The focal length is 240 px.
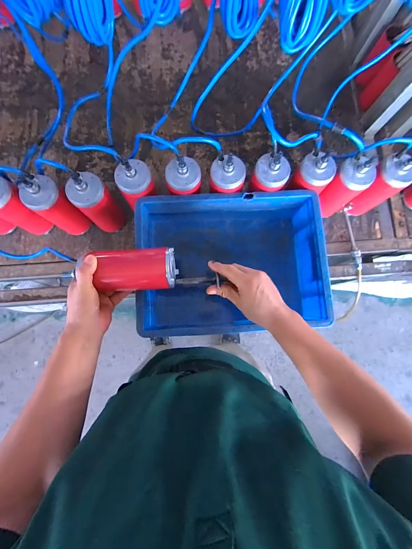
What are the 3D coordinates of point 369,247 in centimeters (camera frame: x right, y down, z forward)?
(45.9, -7.7, 68.1)

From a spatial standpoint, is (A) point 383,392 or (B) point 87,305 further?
(B) point 87,305

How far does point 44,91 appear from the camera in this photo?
71.7 cm

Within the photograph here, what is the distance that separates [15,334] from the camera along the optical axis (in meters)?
1.357

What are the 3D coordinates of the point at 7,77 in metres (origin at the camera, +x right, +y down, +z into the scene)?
(-0.587, -0.581, 0.717)

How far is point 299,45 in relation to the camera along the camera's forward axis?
0.359m

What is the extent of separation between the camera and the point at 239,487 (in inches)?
7.67

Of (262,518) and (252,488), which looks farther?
(252,488)

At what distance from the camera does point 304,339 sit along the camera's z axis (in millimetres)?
401

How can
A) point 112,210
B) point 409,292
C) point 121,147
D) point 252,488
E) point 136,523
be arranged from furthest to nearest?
1. point 409,292
2. point 121,147
3. point 112,210
4. point 252,488
5. point 136,523

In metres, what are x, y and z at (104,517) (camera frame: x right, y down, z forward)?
(-0.074, 0.178, 0.177)

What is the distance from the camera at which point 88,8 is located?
351mm

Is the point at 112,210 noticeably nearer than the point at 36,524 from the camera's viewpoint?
No

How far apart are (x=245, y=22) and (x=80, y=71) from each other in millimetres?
603

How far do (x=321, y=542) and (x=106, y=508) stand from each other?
15.6cm

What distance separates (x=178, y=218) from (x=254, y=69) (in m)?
0.562

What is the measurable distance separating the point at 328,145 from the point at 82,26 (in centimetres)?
66.1

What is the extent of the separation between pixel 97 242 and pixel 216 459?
0.592 m

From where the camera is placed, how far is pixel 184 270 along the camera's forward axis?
657 millimetres

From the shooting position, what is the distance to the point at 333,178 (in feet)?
1.759

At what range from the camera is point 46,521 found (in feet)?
0.608

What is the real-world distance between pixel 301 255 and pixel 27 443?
0.613 meters

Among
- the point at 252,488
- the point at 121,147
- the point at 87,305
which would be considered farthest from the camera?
the point at 121,147
